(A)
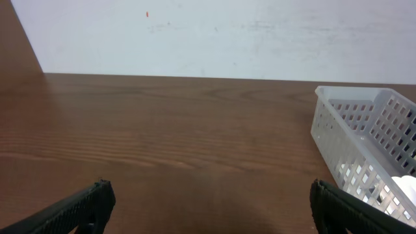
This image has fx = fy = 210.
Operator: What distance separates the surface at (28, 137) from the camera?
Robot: 37.6cm.
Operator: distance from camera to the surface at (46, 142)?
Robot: 36.5cm.
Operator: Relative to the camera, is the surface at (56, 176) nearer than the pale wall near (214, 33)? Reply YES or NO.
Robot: YES.
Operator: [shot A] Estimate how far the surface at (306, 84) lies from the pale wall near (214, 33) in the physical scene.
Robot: 28.2cm.
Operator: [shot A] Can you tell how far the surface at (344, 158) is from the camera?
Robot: 27.2cm.
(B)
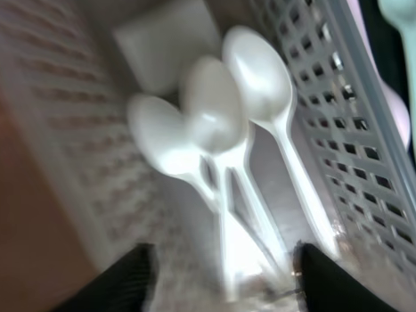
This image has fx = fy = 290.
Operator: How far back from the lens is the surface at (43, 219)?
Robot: 21.2cm.
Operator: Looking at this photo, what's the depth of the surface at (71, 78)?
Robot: 19.8cm.
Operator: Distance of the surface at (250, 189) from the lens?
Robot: 19.9cm.
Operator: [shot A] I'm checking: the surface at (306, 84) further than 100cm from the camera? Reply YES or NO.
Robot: NO.
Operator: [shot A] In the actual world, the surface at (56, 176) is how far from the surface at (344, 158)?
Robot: 39.9cm.
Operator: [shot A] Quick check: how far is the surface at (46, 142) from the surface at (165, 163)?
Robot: 22.2cm.
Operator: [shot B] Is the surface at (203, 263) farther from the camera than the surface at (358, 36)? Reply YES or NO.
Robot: YES.
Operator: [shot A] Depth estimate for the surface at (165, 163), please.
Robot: 32.6cm.
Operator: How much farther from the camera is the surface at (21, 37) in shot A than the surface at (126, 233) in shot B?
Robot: 34.4cm.
